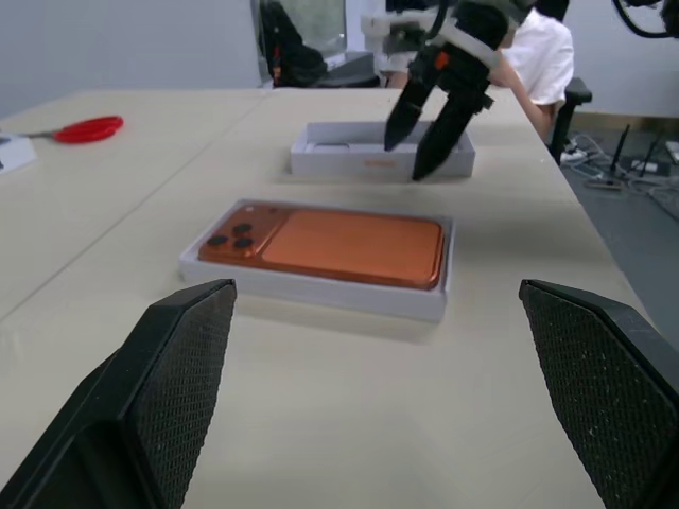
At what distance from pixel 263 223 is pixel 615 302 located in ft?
0.822

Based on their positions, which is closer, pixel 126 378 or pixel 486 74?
pixel 126 378

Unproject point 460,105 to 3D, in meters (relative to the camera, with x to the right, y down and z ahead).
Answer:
(0.096, -0.122, 0.330)

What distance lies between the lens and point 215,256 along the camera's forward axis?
273 millimetres

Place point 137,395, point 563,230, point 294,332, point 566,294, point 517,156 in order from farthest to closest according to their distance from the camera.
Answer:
1. point 517,156
2. point 563,230
3. point 294,332
4. point 566,294
5. point 137,395

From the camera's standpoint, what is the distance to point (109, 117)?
1.977ft

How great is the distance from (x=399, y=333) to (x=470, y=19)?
24.2 cm

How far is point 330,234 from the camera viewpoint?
288mm

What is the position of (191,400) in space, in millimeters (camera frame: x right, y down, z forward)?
(-27, 25, 74)

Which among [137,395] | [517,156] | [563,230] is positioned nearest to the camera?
[137,395]

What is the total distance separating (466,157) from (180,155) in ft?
1.044

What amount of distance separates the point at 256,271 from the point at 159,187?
213mm

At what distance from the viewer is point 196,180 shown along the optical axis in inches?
16.63

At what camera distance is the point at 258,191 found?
0.396 m

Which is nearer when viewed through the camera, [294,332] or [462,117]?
[294,332]

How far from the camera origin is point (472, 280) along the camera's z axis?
269 millimetres

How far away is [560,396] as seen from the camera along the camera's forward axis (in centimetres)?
8.6

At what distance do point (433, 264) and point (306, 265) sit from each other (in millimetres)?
77

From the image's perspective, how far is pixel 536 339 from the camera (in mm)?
95

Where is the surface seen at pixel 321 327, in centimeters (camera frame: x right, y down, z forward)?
(-1.0, 3.9, 24.1)

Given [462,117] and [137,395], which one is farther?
[462,117]

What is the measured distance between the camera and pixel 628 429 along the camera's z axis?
65 millimetres

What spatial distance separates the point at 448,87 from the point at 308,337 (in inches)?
9.01
